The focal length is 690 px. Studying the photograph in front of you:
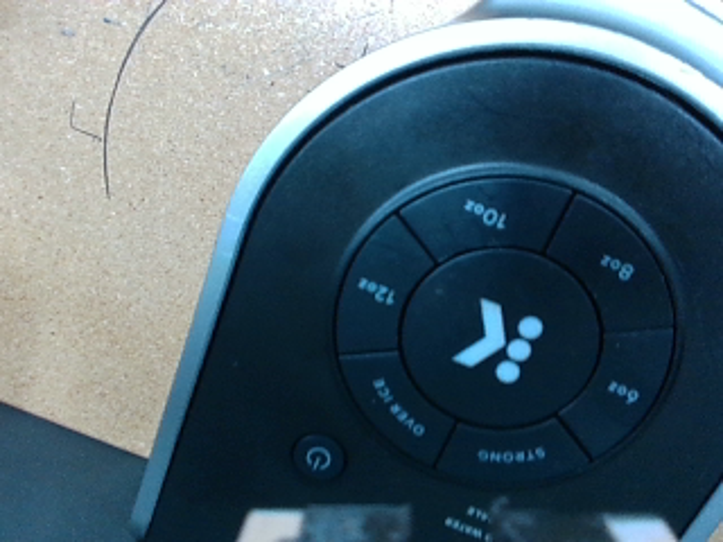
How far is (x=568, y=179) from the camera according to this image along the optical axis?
12.5cm

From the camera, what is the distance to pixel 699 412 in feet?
0.45

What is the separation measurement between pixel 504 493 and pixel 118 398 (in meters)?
0.44

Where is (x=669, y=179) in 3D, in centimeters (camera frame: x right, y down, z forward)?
(5.3, -1.6, 12.3)

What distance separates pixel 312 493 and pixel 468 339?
5.3cm

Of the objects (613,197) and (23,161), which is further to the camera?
(23,161)

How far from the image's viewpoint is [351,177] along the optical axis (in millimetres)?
130

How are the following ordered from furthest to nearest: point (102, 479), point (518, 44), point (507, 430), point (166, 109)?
point (102, 479), point (166, 109), point (507, 430), point (518, 44)

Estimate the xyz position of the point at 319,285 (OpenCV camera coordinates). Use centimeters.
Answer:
(-1.1, 0.3, 13.9)

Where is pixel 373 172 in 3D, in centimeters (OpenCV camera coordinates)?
(0.0, -1.8, 12.9)

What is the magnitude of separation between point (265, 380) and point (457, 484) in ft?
0.15

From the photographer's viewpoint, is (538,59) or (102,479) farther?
(102,479)

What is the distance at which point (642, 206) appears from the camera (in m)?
0.12

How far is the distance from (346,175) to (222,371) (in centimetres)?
5.2

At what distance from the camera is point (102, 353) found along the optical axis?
517mm

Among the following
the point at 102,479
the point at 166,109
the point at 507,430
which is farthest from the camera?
the point at 102,479

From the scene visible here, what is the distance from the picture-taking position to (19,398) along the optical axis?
541mm

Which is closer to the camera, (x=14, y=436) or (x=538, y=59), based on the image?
(x=538, y=59)

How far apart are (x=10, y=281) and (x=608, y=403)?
19.00 inches

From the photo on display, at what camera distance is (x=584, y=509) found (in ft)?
0.49

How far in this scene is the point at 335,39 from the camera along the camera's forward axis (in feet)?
1.38

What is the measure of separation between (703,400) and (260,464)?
0.09 meters

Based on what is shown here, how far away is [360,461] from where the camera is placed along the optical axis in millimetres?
152
